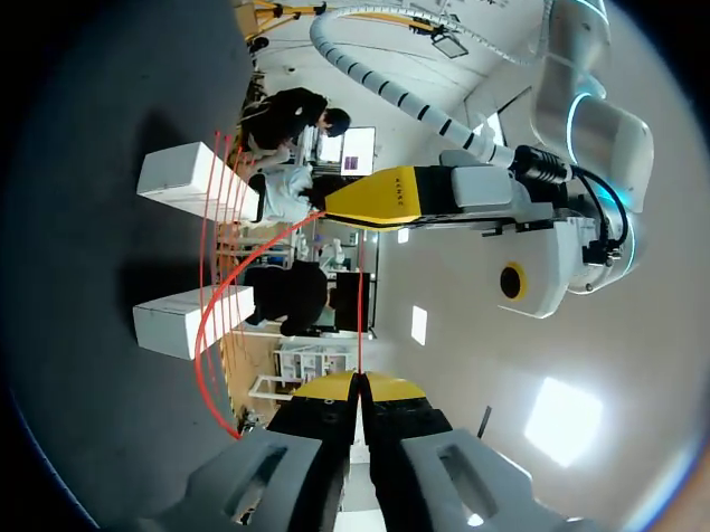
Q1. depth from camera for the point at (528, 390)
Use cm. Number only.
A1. 134

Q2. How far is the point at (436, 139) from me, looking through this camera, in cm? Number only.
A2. 339

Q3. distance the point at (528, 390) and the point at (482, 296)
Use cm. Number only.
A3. 114

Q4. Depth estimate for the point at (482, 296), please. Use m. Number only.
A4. 2.24

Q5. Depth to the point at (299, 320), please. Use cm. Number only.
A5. 168

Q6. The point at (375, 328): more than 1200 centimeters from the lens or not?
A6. No.

